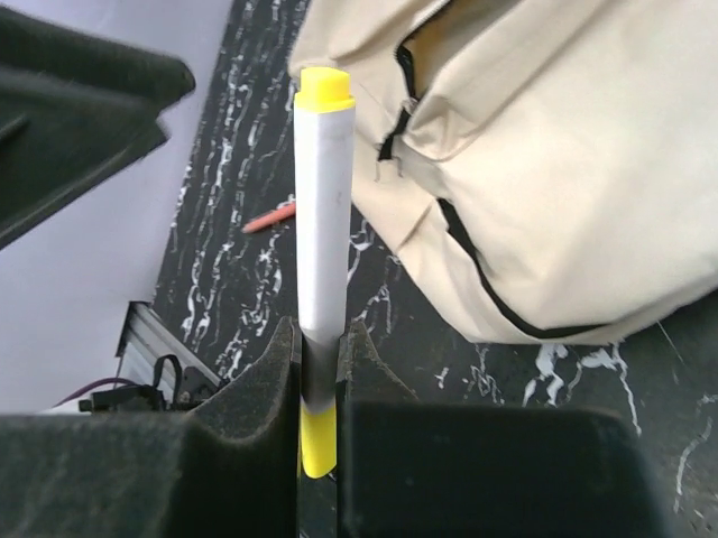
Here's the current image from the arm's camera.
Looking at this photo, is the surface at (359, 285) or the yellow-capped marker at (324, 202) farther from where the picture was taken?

surface at (359, 285)

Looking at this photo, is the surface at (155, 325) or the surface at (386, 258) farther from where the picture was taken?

surface at (155, 325)

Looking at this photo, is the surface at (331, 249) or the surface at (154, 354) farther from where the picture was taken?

surface at (154, 354)

